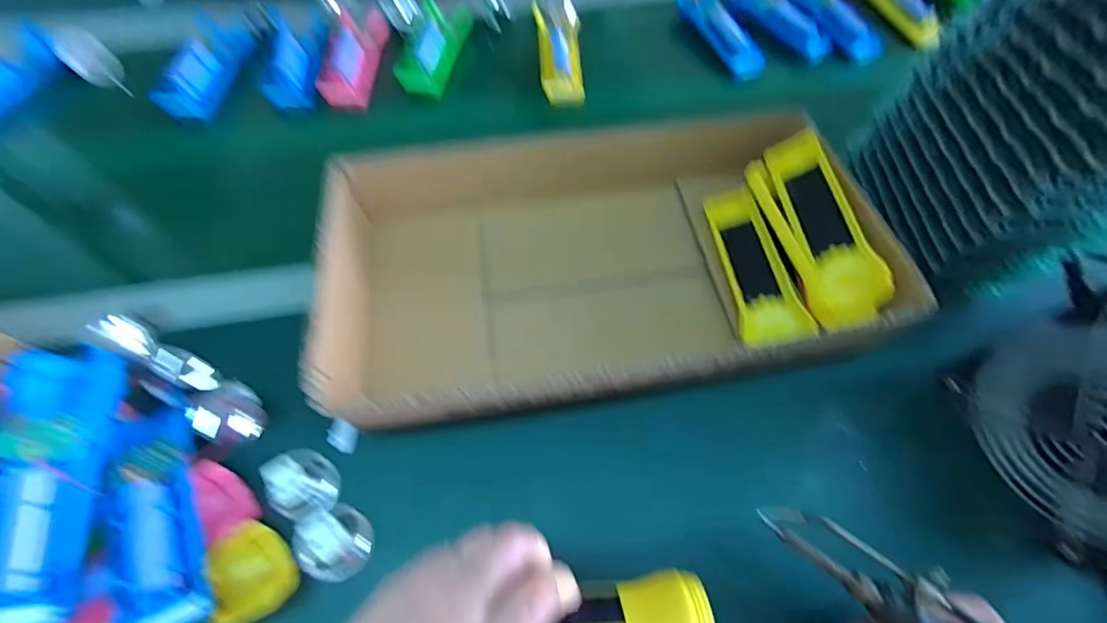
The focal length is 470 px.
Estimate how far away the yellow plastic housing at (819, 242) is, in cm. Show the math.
Endpoints: (773, 144), (866, 323)
Actual size ≈ 16.6 cm
Size in the image = √((866 − 773)² + (323 − 144)²) = 202 px
Depth = focal length × actual size / size in the image = 470 × 16.6 / 202 = 38.6 cm
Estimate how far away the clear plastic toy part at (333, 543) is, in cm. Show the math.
Endpoints: (291, 542), (374, 542)
Actual size ≈ 5.6 cm
Size in the image = 374 − 291 = 83 px
Depth = focal length × actual size / size in the image = 470 × 5.6 / 83 = 31.7 cm
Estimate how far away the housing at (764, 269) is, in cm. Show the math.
Endpoints: (737, 188), (780, 344)
Actual size ≈ 14.1 cm
Size in the image = √((780 − 737)² + (344 − 188)²) = 162 px
Depth = focal length × actual size / size in the image = 470 × 14.1 / 162 = 40.9 cm
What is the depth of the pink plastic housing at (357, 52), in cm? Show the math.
Endpoints: (373, 5), (342, 109)
Actual size ≈ 13.5 cm
Size in the image = √((373 − 342)² + (109 − 5)²) = 109 px
Depth = focal length × actual size / size in the image = 470 × 13.5 / 109 = 58.2 cm
